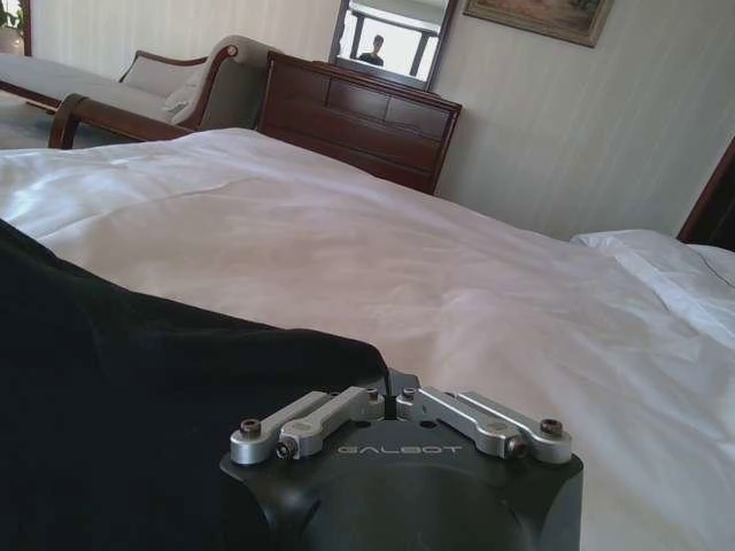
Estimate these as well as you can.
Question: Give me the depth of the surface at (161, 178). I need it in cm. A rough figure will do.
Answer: Depth: 67 cm.

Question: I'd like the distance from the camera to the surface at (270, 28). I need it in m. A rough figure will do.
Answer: I'd say 2.95 m.

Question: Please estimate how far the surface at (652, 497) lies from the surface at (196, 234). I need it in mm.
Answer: I get 499 mm.

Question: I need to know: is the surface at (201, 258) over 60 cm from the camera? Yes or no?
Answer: no

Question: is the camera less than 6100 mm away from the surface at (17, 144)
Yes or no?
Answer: yes

